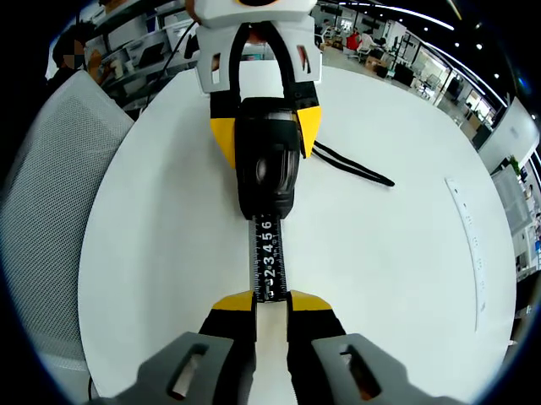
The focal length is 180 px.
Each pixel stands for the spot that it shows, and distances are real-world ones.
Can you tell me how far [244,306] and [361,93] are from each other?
44.9 centimetres

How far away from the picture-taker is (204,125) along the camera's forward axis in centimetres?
21.8

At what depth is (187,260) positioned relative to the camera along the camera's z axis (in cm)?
13.6

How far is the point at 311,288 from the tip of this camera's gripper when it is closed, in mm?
27

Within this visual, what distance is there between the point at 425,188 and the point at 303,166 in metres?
0.191

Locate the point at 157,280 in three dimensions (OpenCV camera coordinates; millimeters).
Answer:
(-102, 63, 124)

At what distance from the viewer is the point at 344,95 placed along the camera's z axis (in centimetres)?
29.0

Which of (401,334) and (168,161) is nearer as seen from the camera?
(401,334)

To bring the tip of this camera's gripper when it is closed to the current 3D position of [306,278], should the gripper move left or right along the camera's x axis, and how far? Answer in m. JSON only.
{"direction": "right", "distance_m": 0.023}

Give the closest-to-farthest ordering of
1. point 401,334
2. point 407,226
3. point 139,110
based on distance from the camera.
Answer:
point 401,334 < point 407,226 < point 139,110

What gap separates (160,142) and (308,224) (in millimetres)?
225

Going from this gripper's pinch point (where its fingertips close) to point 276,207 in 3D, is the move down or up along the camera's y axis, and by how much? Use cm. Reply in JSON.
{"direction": "up", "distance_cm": 6.2}

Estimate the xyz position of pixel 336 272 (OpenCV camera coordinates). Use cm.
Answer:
(5.3, 5.4, 13.7)

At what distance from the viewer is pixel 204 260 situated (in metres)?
0.137

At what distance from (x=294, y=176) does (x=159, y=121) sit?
265 millimetres

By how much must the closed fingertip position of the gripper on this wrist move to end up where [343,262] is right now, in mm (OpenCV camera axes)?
(57, -15, 16)

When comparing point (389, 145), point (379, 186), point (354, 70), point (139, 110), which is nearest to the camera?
point (379, 186)

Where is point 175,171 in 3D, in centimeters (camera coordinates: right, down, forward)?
(-11.1, -4.2, 17.8)

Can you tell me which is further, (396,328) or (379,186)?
(379,186)

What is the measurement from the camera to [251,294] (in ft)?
0.322

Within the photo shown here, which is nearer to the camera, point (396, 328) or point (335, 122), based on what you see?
point (396, 328)

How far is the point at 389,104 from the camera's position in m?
0.309

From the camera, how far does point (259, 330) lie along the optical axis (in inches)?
4.46

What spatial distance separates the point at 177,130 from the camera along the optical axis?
0.701ft

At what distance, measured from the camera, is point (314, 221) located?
0.158 metres

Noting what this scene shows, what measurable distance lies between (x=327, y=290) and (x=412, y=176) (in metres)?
0.205
